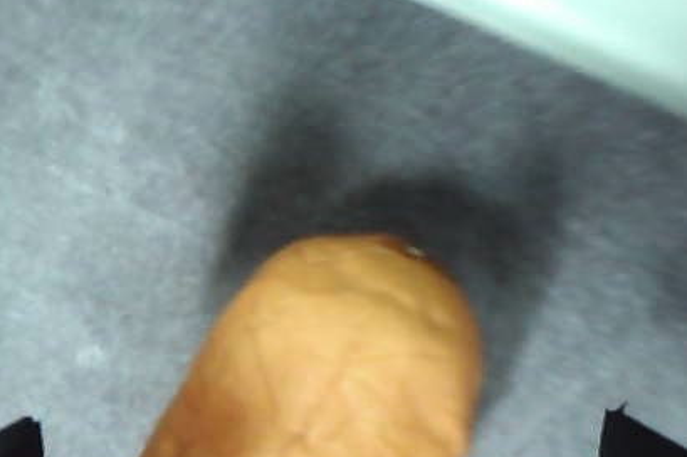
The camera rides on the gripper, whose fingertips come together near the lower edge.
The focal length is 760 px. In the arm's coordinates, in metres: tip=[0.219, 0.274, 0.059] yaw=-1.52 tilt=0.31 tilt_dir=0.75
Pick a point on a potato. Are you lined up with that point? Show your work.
Potato: at (298, 454)
Where the gripper would land: (327, 439)
Offset right in the image ≈ -0.003 m
Offset up in the image ≈ 0.002 m
Image right, in the arm's axes = (cos(yaw), sin(yaw)) = (cos(-1.52), sin(-1.52)) = (0.051, -0.999)
Image up, in the arm's axes = (-sin(yaw), cos(yaw)) = (0.999, 0.051)
Move = offset right · image right + offset up · image up = -0.003 · (0.051, -0.999) + 0.002 · (0.999, 0.051) = (0.002, 0.003) m
New position = tip + move = (0.219, 0.274) + (0.002, 0.003) = (0.221, 0.277) m
Distance to move = √(0.002² + 0.003²) = 0.004 m
Lined up (within 0.02 m)? 0.004 < 0.02, so yes
